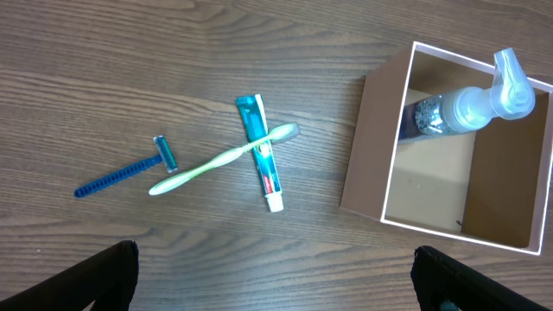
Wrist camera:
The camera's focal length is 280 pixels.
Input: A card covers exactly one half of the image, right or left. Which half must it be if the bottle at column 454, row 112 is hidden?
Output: right
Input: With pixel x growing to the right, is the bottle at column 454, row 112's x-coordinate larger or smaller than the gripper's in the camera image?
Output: larger
